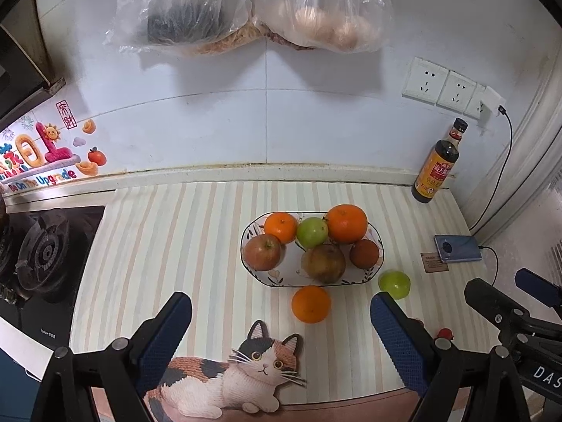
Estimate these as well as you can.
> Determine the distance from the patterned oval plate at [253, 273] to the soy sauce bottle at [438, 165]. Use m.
0.474 meters
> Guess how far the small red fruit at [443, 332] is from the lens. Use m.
0.353 meters
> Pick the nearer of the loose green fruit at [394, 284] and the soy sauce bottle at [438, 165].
the loose green fruit
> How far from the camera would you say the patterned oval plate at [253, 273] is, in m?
0.410 meters
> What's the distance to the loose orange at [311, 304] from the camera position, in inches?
14.1 inches
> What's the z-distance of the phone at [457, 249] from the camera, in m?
0.470 meters
